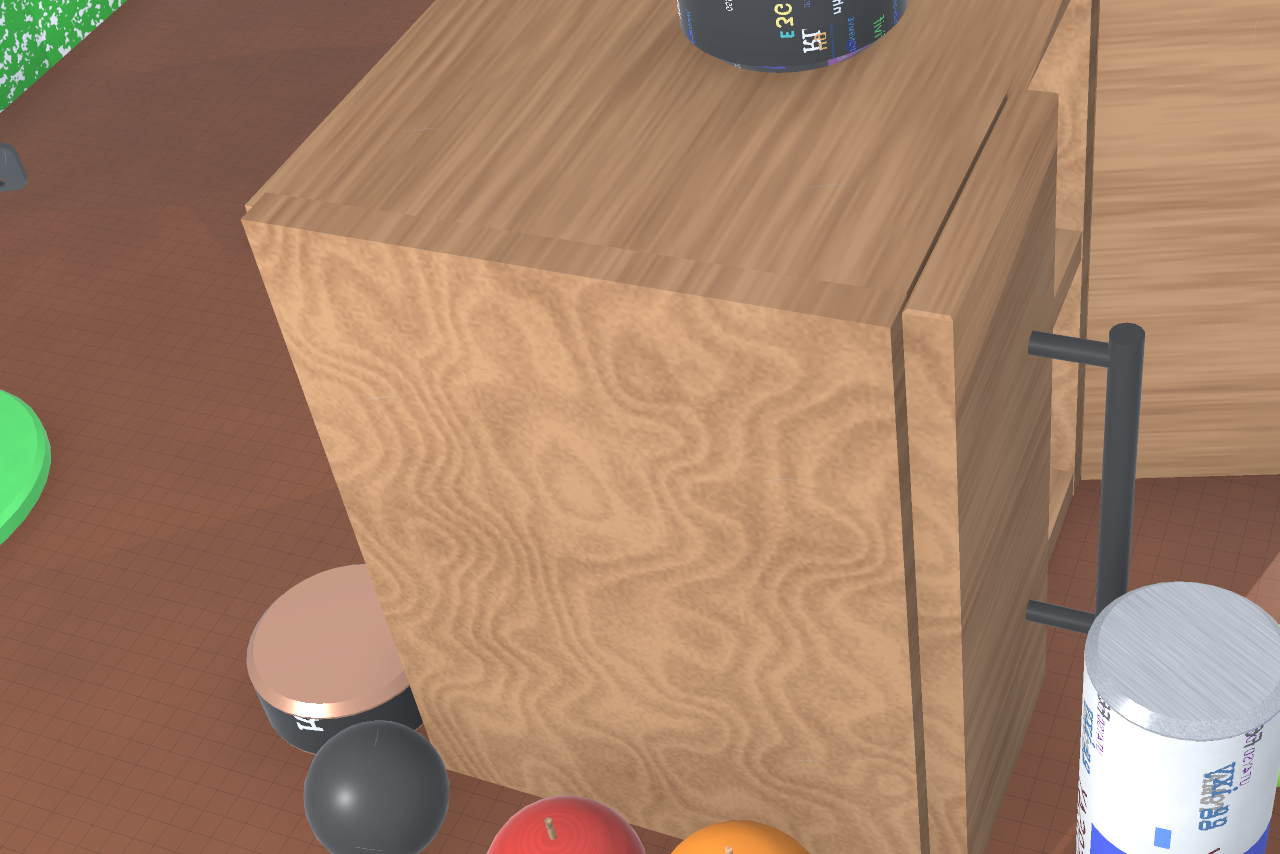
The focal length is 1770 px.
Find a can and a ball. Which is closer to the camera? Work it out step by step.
Can: at (328, 660), depth ≈ 74.1 cm
Ball: at (376, 790), depth ≈ 66.8 cm
Depths: 66.8 < 74.1
Closer: ball
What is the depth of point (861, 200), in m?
0.509
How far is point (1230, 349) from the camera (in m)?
0.740
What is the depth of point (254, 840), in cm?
72.2
